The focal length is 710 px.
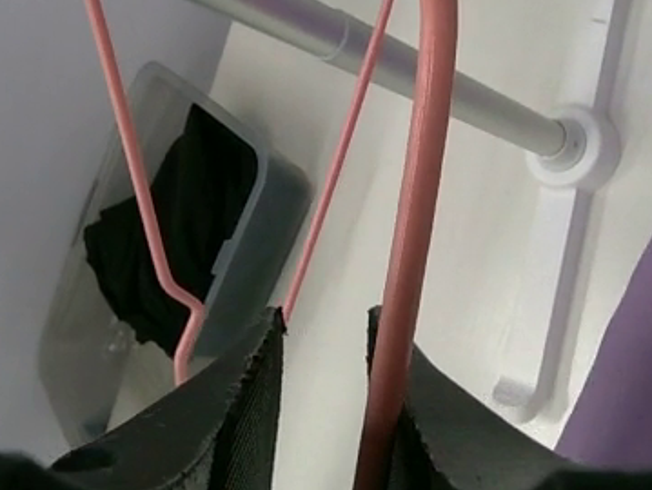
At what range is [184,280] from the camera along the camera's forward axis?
2.329 feet

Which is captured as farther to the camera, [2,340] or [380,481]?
[2,340]

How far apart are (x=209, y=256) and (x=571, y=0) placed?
401 mm

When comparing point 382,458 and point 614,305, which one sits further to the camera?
point 614,305

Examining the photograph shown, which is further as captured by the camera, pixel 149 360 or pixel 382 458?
pixel 149 360

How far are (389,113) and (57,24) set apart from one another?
0.425 m

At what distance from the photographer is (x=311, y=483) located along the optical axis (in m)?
0.640

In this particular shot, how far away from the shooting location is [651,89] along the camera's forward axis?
0.456 meters

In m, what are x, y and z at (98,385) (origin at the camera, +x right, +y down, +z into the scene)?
(-0.289, 0.179, 0.917)

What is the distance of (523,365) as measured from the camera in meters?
0.477

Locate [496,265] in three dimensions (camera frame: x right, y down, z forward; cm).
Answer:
(12.7, 1.5, 52.8)

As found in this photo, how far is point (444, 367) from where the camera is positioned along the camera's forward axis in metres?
0.551

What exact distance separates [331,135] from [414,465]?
626 mm

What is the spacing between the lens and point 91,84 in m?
0.853

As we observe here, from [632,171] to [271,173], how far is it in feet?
0.983

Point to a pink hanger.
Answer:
(427, 140)

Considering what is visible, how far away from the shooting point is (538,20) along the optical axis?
528 millimetres

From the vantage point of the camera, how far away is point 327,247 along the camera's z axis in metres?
0.670
